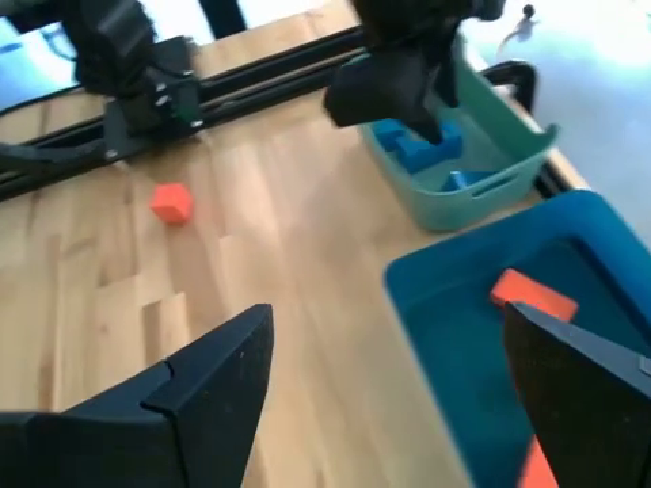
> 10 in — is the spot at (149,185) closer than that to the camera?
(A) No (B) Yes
(A)
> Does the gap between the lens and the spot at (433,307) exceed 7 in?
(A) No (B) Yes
(B)
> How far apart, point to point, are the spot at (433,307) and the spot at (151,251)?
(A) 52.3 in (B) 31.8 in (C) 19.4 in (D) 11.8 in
(D)
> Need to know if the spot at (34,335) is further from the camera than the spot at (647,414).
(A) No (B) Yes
(B)
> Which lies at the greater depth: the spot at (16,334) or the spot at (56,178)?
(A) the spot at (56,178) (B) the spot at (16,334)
(A)
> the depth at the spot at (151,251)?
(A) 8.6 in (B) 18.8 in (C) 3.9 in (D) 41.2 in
(B)
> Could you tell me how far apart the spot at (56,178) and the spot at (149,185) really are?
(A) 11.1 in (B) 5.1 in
(B)
